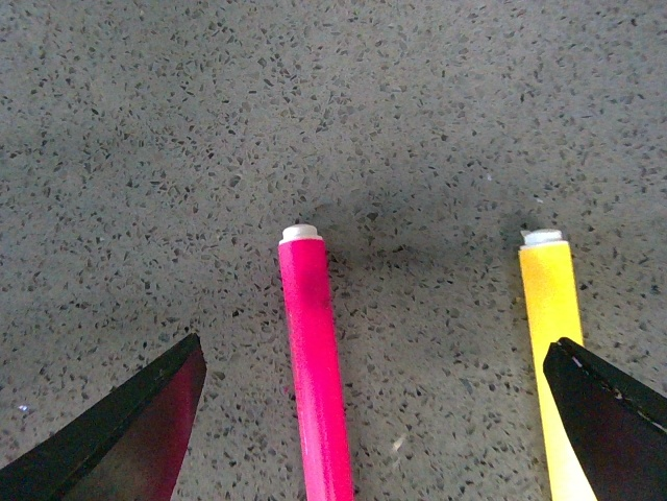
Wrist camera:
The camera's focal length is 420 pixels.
Should you shift left or right to be lined up with the pink pen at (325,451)?
left
need the TCP aimed at the pink pen, camera frame up or down?
down
How much distance separates the camera from the pink pen?
5 inches
